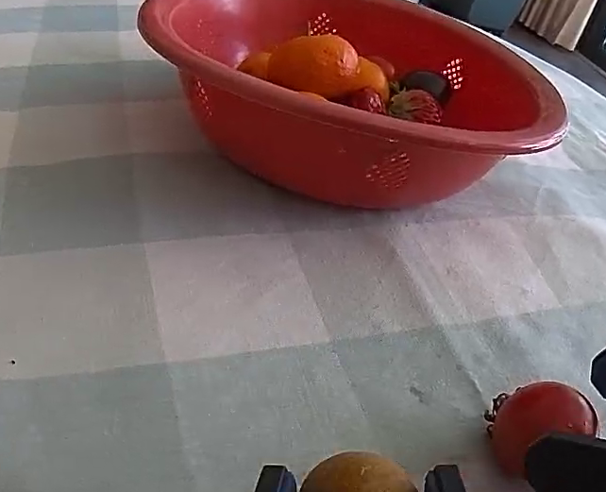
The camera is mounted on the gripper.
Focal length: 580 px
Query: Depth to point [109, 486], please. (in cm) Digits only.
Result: 13.4
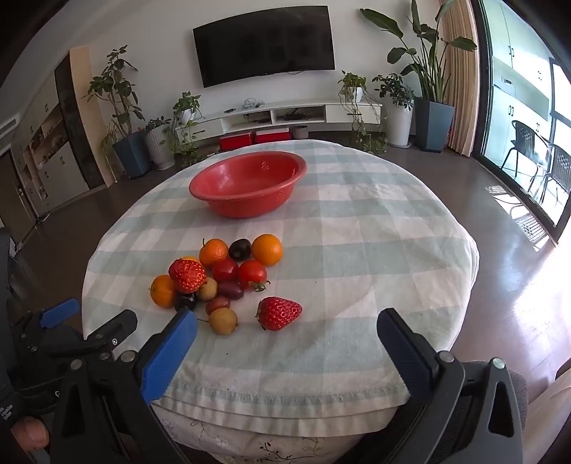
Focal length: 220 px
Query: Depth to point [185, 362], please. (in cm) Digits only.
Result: 17.4
